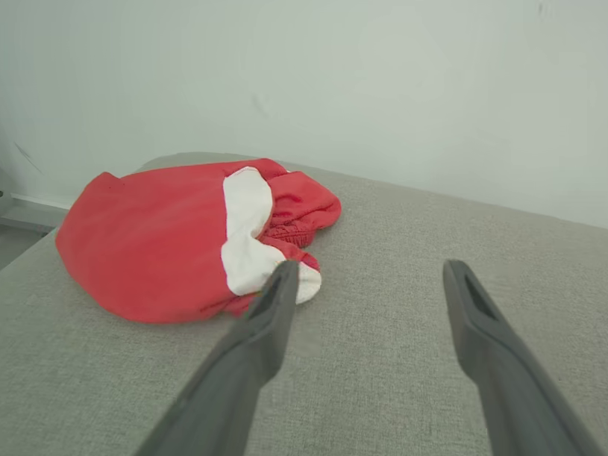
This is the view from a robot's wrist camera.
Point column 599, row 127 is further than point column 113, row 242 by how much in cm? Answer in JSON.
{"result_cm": 22.6}
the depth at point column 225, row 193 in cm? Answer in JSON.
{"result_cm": 31.7}
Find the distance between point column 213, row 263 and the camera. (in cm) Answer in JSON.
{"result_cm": 24.0}
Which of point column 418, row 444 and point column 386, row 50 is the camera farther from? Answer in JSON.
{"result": "point column 386, row 50"}
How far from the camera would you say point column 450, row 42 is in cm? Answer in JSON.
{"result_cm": 49.6}
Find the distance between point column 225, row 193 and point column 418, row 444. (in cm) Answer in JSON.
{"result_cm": 23.2}
